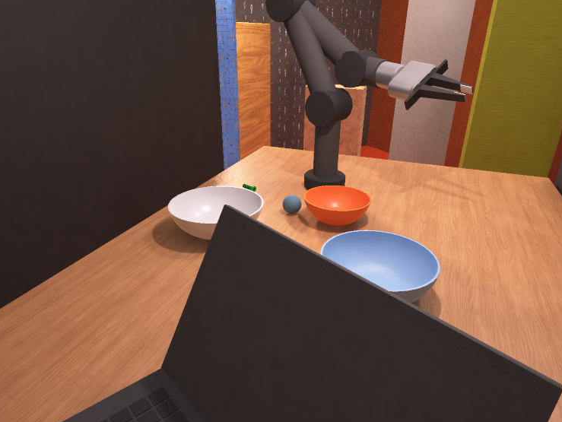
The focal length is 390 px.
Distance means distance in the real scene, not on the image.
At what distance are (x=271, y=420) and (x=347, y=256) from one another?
1.132 ft

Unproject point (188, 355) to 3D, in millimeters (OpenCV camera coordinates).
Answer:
(-95, 149, 407)

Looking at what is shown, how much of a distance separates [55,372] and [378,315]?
0.38m

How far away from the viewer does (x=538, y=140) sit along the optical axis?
1878mm

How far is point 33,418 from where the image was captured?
0.39 meters

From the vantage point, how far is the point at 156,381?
0.42 m

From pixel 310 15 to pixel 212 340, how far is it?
72.9 centimetres

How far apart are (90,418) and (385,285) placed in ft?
1.35

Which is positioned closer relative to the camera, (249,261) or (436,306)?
(249,261)

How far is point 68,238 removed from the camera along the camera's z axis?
2.727 feet

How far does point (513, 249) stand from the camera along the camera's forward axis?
27.75 inches

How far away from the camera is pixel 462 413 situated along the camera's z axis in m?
0.23

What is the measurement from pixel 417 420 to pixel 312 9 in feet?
2.72

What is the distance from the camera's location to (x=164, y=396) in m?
0.40

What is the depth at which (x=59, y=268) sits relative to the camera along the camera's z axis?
0.82 m

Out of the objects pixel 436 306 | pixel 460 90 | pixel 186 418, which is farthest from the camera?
pixel 460 90

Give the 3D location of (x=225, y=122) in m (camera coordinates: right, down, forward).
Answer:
(-0.313, -0.497, 2.231)

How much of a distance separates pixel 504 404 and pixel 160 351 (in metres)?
0.37

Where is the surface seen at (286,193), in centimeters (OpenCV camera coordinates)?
(1.3, -4.1, 93.7)

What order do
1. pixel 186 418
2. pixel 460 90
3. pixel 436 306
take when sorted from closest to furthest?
pixel 186 418
pixel 436 306
pixel 460 90

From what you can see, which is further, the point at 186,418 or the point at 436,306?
the point at 436,306

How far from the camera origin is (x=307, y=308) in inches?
12.65
